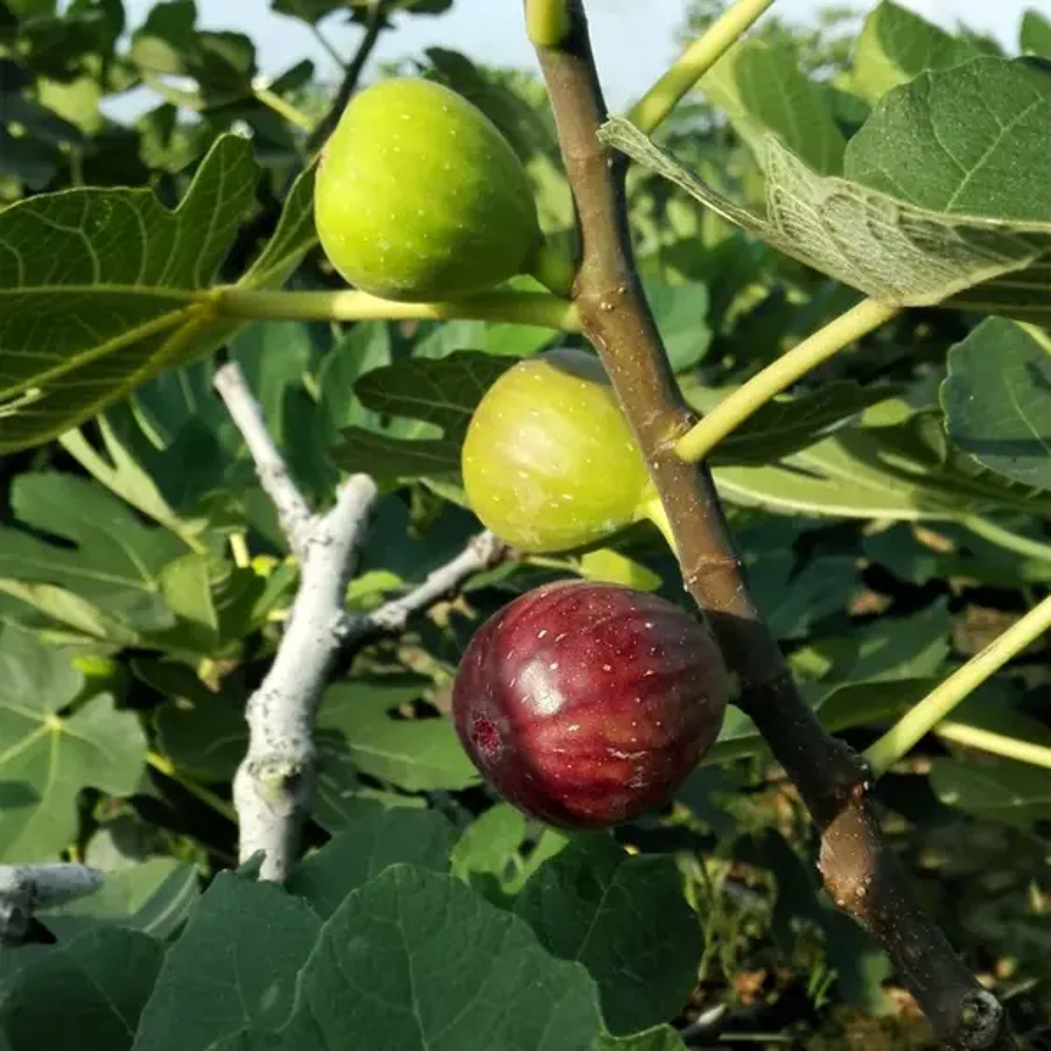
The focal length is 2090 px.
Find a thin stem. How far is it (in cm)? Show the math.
Pixel: (393, 309)
Opposite edges: (207, 295), (578, 316)
Apparent span = √((578 - 207)² + (316 - 295)²) = 372 px
Real span ≈ 6.9 cm
Depth = focal length · real span / apparent span = 2090 · 6.9 / 372 = 38.8 cm
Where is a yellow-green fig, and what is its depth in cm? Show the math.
Pixel: (423, 197)
Opposite edges: (342, 116), (508, 277)
Apparent span = √((508 - 342)² + (277 - 116)²) = 231 px
Real span ≈ 4.0 cm
Depth = focal length · real span / apparent span = 2090 · 4.0 / 231 = 36.2 cm
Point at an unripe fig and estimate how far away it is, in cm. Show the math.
Pixel: (589, 701)
Opposite edges: (456, 722), (726, 684)
Apparent span = √((726 - 456)² + (722 - 684)²) = 273 px
Real span ≈ 4.8 cm
Depth = focal length · real span / apparent span = 2090 · 4.8 / 273 = 36.7 cm
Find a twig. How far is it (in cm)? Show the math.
Pixel: (296, 654)
Opposite edges: (237, 366), (279, 881)
Apparent span = √((279 - 237)² + (881 - 366)²) = 517 px
Real span ≈ 12.0 cm
Depth = focal length · real span / apparent span = 2090 · 12.0 / 517 = 48.5 cm
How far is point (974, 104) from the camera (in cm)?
33.7
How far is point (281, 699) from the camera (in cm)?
47.6
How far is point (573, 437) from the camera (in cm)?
38.8
